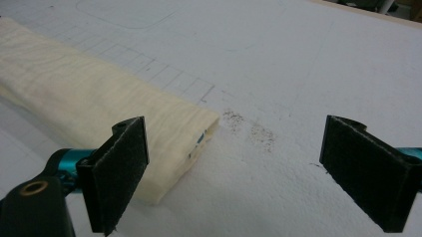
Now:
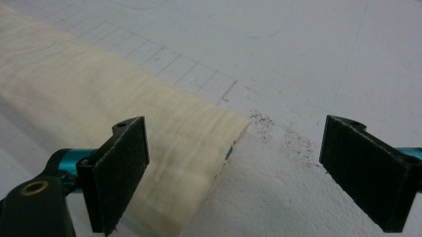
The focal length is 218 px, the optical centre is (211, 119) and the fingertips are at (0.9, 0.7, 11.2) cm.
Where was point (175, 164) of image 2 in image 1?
[159, 146]
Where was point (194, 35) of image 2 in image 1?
[180, 49]
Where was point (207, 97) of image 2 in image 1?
[188, 99]
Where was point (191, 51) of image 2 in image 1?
[177, 62]
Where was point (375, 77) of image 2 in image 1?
[333, 81]
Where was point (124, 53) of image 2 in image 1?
[121, 64]
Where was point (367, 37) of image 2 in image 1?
[330, 48]
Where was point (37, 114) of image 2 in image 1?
[52, 111]
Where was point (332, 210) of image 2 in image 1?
[286, 184]
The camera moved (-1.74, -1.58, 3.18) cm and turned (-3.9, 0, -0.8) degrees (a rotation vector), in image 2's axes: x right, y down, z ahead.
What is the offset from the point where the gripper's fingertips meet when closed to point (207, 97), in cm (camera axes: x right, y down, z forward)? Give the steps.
Match in image 1: (188, 99)
Lens distortion: small
Corrected for the turn = (188, 99) rotated by (3.9, 0, 0.8) degrees = (188, 84)
Disparity in x = 188 - 207 = -19 px
Pixels from centre = 188 - 211 = -23 px
Depth = (focal length * move right - pixels from centre * move ahead) / disparity = (218 * (-1.74) - (-23) * 3.18) / (-19) = (-379.32 - (-73.14)) / (-19) = -306.18 / (-19) = 16.1 cm
Right of the camera = (x - centre x) * depth / focal length = (207 - 211) * 16.1 / 218 = -0.3 cm
Down from the camera = (y - centre y) * depth / focal length = (97 - 119) * 16.1 / 218 = -1.6 cm
From the fingertips = (right, down, depth) - fingertips = (-0.3, -1.6, 16.1) - (0.9, 0.7, 11.2) = (-1.2, -2.3, 4.9) cm
Is that point where the fingertips would close? no
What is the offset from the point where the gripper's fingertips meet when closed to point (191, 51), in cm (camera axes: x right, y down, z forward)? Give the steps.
Match in image 1: (177, 62)
Lens distortion: small
Corrected for the turn = (177, 62) rotated by (3.9, 0, 0.8) degrees = (177, 45)
Disparity in x = 177 - 191 = -14 px
Pixels from centre = 177 - 211 = -34 px
Depth = (focal length * move right - pixels from centre * move ahead) / disparity = (218 * (-1.74) - (-34) * 3.18) / (-14) = (-379.32 - (-108.12)) / (-14) = -271.2 / (-14) = 19.4 cm
Right of the camera = (x - centre x) * depth / focal length = (191 - 211) * 19.4 / 218 = -1.8 cm
Down from the camera = (y - centre y) * depth / focal length = (51 - 119) * 19.4 / 218 = -6.1 cm
From the fingertips = (right, down, depth) - fingertips = (-1.8, -6.1, 19.4) - (0.9, 0.7, 11.2) = (-2.7, -6.8, 8.2) cm
Is that point where the fingertips would close? no
